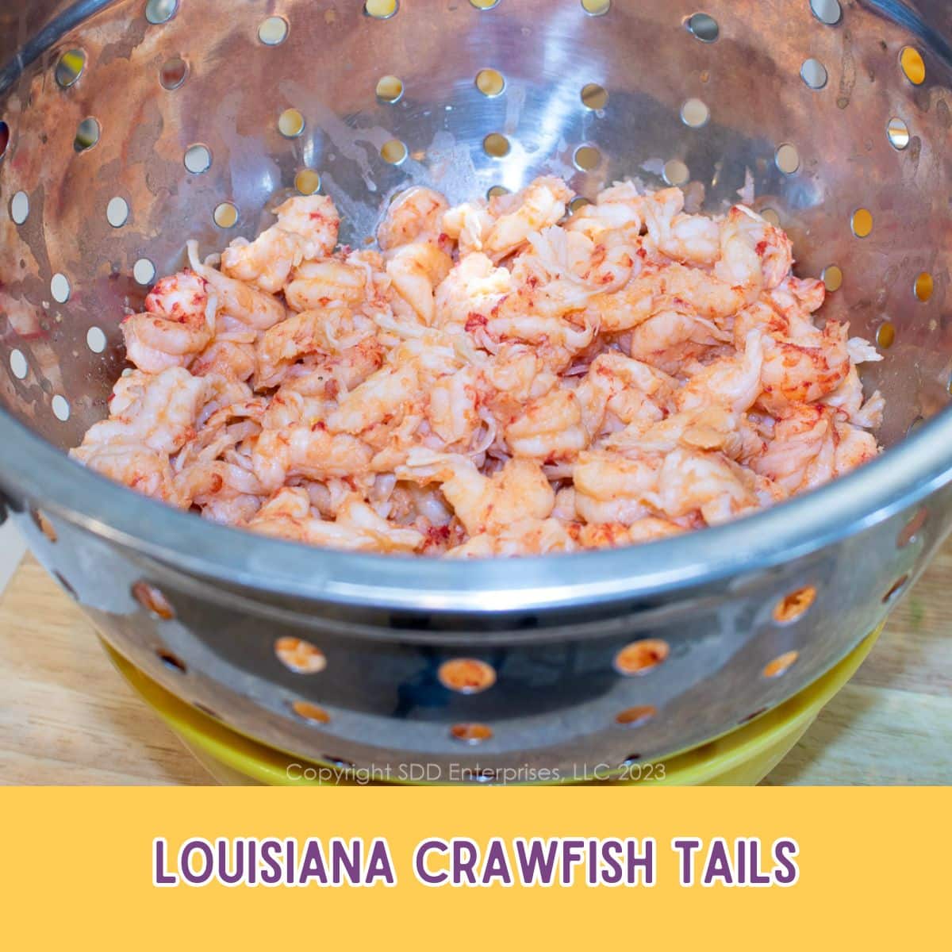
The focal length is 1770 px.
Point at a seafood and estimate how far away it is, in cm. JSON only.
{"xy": [489, 377], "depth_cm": 42.6}
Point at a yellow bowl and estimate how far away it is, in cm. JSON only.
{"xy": [687, 766], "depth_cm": 38.6}
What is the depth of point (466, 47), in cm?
49.6
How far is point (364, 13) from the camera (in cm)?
48.3
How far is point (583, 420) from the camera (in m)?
0.42
